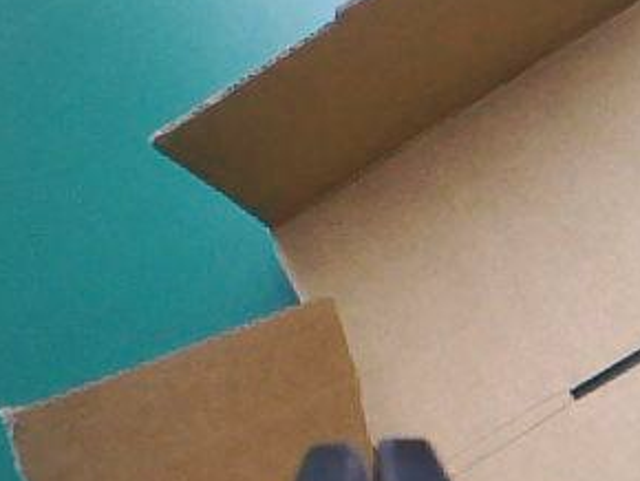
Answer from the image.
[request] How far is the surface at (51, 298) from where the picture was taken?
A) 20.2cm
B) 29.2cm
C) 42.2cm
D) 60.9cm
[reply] C
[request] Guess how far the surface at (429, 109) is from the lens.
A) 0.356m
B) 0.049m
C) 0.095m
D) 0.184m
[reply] A
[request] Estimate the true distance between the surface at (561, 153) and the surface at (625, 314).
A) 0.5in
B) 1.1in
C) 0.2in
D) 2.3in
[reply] D
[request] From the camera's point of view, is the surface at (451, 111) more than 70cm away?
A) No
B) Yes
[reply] A
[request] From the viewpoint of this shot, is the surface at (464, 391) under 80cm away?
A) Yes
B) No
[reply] A
